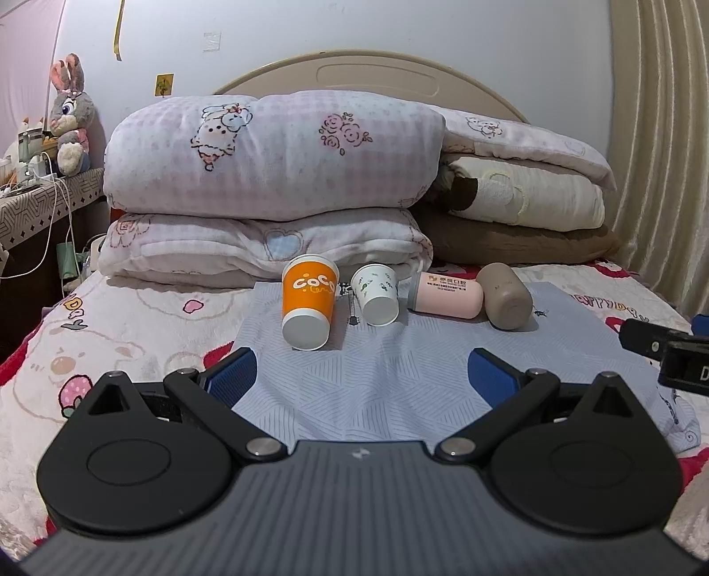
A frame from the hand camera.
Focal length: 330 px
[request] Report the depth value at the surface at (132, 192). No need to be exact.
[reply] 45 centimetres.
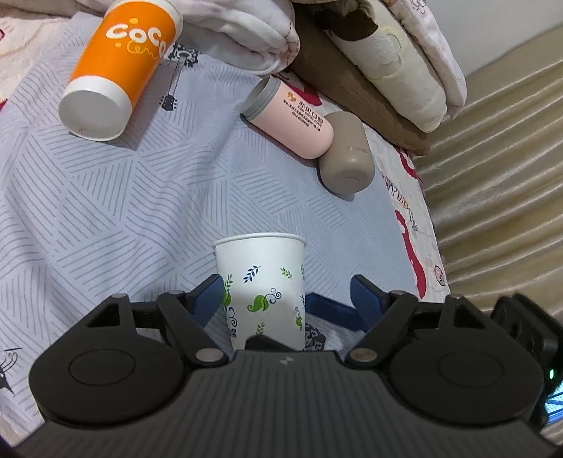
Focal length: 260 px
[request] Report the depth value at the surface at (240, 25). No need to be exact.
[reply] 26 centimetres.
